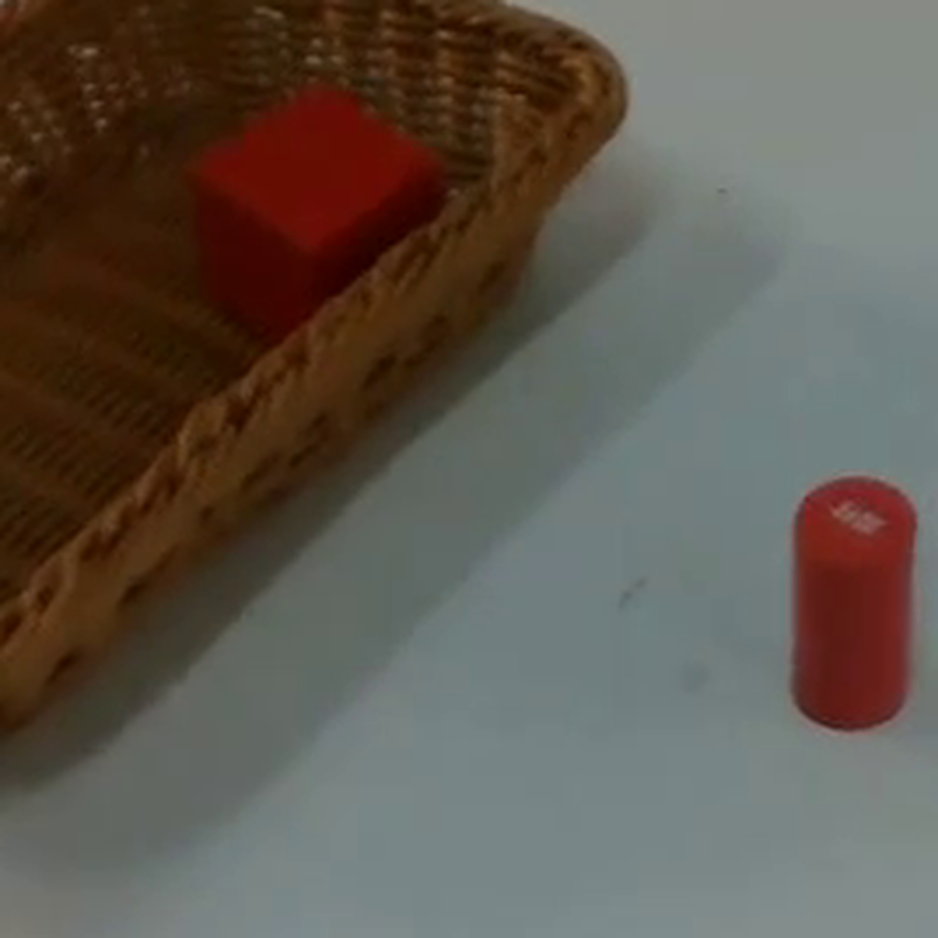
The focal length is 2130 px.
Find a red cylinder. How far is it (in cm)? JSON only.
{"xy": [859, 519], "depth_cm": 48.3}
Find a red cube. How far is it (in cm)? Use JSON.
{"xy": [316, 187], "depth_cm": 57.0}
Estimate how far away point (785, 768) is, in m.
0.52
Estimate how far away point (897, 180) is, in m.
0.67
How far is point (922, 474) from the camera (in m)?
0.58
